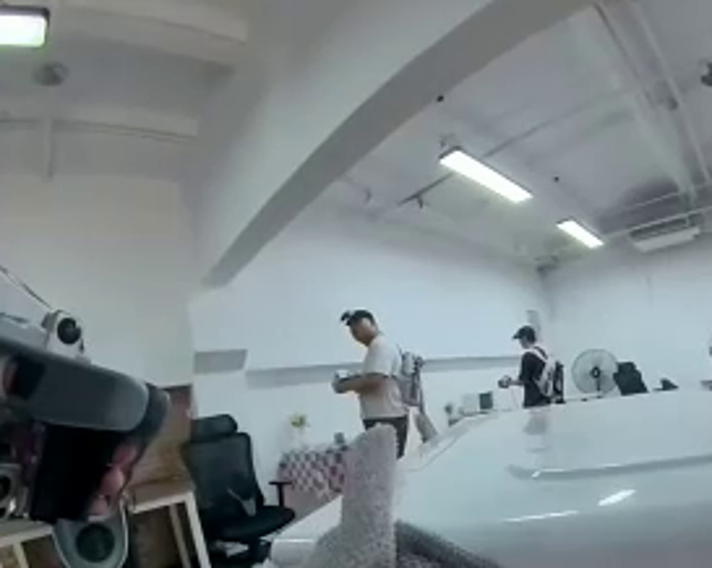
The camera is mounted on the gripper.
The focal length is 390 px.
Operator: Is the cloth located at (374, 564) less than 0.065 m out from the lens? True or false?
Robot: false
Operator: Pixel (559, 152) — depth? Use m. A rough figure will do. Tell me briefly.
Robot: I'd estimate 4.0 m.
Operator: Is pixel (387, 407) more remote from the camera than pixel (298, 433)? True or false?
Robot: false
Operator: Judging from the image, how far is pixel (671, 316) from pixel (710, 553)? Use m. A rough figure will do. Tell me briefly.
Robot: Straight line: 6.1 m.
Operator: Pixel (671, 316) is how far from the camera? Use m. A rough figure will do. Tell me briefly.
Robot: 4.5 m from the camera.
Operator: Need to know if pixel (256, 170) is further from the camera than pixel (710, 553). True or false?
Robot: true
